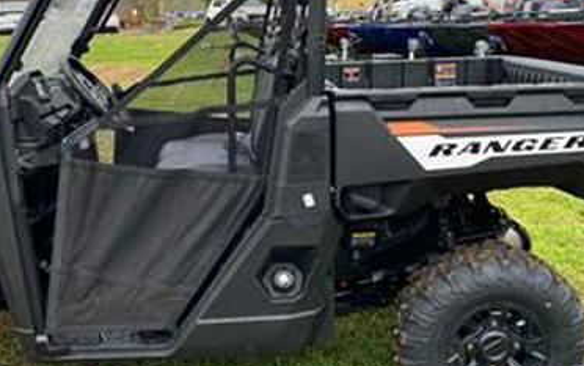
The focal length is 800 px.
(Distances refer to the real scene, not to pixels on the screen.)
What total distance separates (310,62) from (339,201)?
0.48 metres

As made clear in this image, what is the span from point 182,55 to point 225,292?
0.82 m

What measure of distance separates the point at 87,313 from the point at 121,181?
18.3 inches

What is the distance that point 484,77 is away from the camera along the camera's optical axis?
4.13 m

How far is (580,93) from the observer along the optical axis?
2.80 m

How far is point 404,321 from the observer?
2838 mm

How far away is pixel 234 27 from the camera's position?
2.78 metres

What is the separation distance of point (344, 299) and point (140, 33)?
5324 mm

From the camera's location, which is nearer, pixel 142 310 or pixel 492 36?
pixel 142 310

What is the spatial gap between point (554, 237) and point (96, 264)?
3228mm

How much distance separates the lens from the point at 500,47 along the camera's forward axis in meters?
9.90

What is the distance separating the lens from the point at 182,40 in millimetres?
2853

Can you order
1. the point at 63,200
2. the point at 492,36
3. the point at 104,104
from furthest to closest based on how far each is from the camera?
the point at 492,36
the point at 104,104
the point at 63,200

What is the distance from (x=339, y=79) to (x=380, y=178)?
1577mm

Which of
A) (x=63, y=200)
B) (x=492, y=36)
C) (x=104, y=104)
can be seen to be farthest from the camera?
(x=492, y=36)

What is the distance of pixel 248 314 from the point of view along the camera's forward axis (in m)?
2.69

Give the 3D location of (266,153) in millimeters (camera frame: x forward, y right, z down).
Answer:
(2690, -88, -101)

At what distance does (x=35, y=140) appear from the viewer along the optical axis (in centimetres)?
272

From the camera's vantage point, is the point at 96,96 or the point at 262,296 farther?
the point at 96,96

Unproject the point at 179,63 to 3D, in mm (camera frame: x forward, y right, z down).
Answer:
(2738, -390, -415)

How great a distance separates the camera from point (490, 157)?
8.99 feet

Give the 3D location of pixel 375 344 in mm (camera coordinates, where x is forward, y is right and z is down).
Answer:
(3524, 360, 697)
